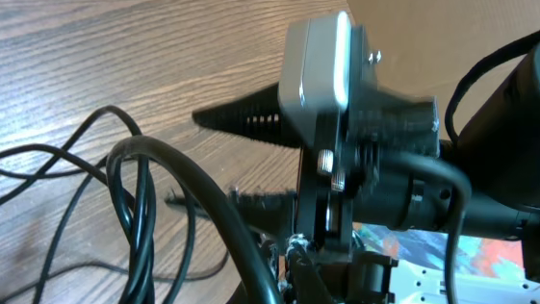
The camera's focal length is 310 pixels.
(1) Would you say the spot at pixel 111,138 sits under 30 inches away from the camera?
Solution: yep
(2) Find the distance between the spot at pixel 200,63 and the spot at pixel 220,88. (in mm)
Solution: around 48 millimeters
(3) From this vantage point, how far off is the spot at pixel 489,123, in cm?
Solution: around 13.5 centimeters
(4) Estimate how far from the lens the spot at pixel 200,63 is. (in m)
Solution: around 0.483 meters
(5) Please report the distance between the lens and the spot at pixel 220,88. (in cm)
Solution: around 50.1 centimeters
